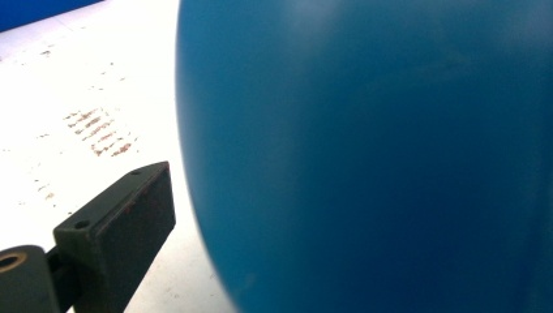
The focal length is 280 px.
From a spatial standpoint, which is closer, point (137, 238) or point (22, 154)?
point (137, 238)

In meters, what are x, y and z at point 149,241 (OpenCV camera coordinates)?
(-0.039, 0.027, 0.087)

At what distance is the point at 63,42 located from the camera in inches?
12.30

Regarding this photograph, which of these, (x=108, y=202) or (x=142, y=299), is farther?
(x=142, y=299)

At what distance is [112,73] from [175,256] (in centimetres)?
20.7

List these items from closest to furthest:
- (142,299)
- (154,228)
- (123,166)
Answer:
1. (154,228)
2. (142,299)
3. (123,166)

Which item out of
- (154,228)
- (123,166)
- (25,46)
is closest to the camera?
(154,228)

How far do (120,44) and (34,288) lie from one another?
1.063ft

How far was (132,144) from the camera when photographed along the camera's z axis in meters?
0.223

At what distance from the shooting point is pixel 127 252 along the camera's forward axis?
75 mm

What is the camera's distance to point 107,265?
0.067m

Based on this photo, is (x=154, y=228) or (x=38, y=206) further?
(x=38, y=206)

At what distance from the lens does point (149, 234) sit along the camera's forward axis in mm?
87

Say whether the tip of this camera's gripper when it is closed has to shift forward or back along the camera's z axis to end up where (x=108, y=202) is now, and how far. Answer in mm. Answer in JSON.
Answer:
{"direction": "back", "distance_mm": 36}

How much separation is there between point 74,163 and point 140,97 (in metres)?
0.082

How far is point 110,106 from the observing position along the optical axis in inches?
9.81

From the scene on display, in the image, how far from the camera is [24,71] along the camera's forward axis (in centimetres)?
27.6

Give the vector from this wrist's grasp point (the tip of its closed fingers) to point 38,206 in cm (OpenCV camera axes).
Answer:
(-16.5, 2.7, 7.2)

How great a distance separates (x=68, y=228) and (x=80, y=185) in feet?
0.522

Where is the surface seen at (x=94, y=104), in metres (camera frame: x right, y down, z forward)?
(-0.160, -0.045, 0.249)

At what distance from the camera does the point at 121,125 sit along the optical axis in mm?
234

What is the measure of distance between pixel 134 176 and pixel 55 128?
0.194m

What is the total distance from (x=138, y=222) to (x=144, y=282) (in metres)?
0.099

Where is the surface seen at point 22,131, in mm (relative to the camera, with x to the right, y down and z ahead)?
(-204, -20, 226)

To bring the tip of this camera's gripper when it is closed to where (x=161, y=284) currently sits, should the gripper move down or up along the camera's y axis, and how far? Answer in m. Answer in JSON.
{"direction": "down", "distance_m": 0.065}

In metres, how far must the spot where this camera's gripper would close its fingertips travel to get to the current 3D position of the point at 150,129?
0.167

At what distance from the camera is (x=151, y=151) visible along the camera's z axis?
218 millimetres
